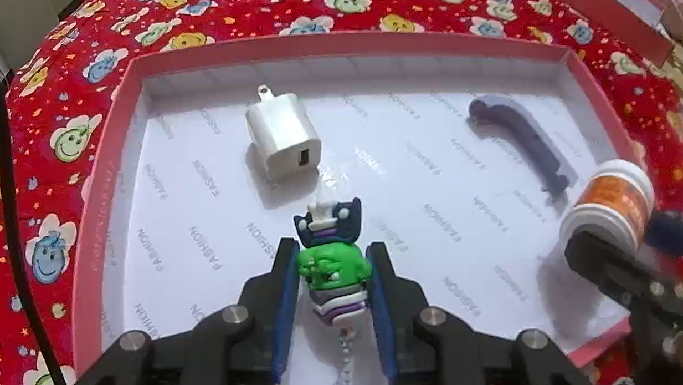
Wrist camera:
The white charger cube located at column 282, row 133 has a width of 2.6 cm.
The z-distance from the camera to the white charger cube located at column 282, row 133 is 14.1 cm.
